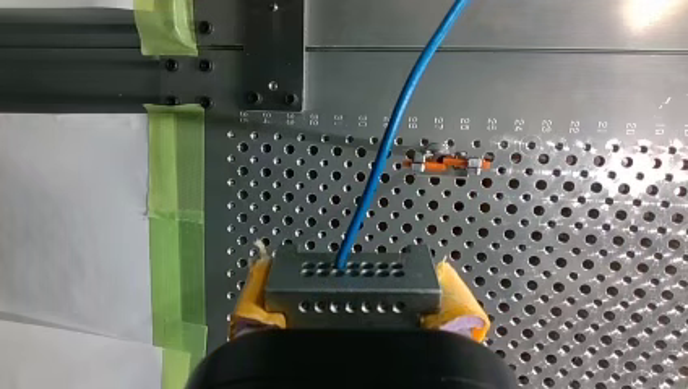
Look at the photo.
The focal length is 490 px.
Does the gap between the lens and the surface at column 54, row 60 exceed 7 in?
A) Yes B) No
A) Yes

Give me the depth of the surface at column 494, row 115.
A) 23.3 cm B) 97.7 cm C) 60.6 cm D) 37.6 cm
D) 37.6 cm

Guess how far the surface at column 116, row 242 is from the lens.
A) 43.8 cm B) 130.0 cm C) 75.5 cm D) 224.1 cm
A) 43.8 cm

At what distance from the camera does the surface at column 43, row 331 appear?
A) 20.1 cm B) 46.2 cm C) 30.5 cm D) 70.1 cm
B) 46.2 cm

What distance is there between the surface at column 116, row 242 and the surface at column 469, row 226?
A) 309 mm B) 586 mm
A) 309 mm

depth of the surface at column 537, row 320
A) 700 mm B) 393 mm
B) 393 mm

